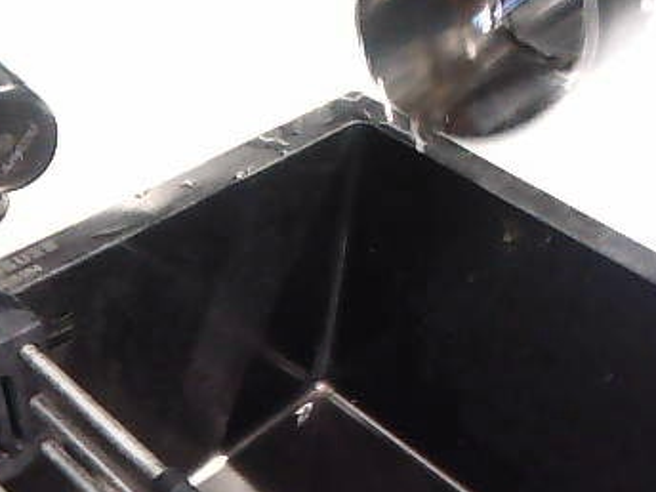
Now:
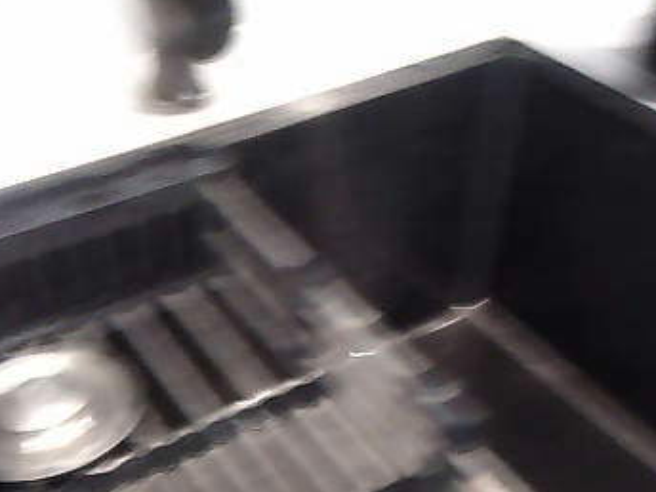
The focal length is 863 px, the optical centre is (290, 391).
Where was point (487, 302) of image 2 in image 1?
[349, 381]
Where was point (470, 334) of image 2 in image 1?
[335, 420]
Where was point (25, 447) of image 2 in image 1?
out of view
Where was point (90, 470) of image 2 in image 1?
out of view
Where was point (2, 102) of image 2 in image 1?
out of view
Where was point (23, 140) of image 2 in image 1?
out of view
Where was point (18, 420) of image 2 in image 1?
out of view
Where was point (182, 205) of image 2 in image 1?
out of view
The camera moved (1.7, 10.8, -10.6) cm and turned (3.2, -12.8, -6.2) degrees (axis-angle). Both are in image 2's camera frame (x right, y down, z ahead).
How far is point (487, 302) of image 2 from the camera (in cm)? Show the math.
Match in image 1: (349, 381)
Lens distortion: small
Corrected for the turn = (349, 381) rotated by (-3.2, 12.8, 6.2) degrees = (547, 447)
Shift in y = 447 - 302 = 145 px
Pixels from centre = 447 - 391 = 56 px
Depth = (focal length * move down - pixels from centre * move ahead) / shift = (863 * 10.8 - 56 * (-10.6)) / 145 = (9320.4 - (-593.6)) / 145 = 9914 / 145 = 68.4 cm
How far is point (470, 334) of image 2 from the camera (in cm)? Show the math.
Match in image 1: (335, 420)
Lens distortion: small
Corrected for the turn = (335, 420) rotated by (-3.2, 12.8, 6.2) degrees = (528, 486)
Shift in y = 486 - 334 = 152 px
Pixels from centre = 486 - 391 = 95 px
Depth = (focal length * move down - pixels from centre * move ahead) / shift = (863 * 10.8 - 95 * (-10.6)) / 152 = (9320.4 - (-1007)) / 152 = 10327.4 / 152 = 67.9 cm
